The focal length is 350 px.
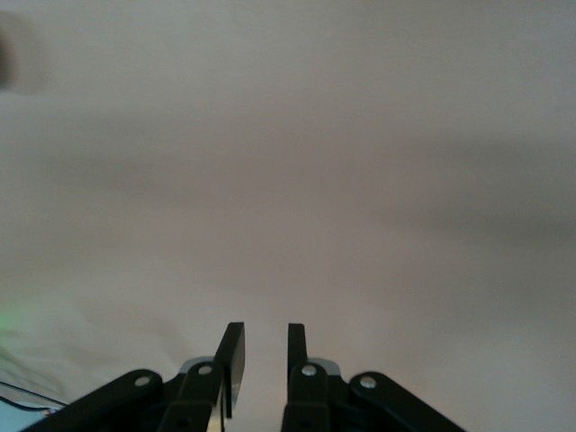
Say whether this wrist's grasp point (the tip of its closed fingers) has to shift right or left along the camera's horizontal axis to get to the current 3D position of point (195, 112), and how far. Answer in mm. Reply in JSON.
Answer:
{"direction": "left", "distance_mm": 136}

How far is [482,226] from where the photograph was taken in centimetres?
53.9

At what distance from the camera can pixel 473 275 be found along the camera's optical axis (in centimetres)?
57.3

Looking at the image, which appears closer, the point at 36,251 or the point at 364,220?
the point at 364,220

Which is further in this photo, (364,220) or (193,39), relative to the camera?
(364,220)

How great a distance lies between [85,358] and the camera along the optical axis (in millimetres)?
813

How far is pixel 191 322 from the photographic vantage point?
713 millimetres

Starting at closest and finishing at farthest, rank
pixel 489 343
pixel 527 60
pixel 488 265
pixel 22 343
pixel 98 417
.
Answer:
pixel 98 417
pixel 527 60
pixel 488 265
pixel 489 343
pixel 22 343

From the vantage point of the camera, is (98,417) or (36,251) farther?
(36,251)

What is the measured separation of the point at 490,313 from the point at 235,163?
0.50 metres

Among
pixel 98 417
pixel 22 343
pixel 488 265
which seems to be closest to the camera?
pixel 98 417

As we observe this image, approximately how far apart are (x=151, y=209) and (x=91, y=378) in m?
0.52

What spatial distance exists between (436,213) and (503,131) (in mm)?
147

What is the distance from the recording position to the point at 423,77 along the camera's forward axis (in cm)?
47.1

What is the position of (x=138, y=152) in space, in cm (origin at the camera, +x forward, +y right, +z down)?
(58.1, -25.5, -10.9)

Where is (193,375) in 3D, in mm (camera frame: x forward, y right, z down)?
(115, -32, 52)

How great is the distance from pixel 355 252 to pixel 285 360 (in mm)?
286

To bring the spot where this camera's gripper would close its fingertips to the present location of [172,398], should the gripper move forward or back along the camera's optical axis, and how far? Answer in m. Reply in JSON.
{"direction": "back", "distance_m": 0.054}

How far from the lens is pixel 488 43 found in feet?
1.46

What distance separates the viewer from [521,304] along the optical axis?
58.0 centimetres

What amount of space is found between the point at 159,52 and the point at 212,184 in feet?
0.70

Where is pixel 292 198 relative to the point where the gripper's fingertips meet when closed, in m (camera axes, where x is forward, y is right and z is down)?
(0.407, 0.014, -0.091)

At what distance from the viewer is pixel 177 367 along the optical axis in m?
0.77

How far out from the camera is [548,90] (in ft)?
1.49

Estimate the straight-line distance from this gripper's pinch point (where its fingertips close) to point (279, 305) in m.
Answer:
0.51

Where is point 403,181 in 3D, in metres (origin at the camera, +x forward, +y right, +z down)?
(0.531, 0.173, -0.055)

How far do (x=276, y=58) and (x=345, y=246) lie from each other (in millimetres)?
311
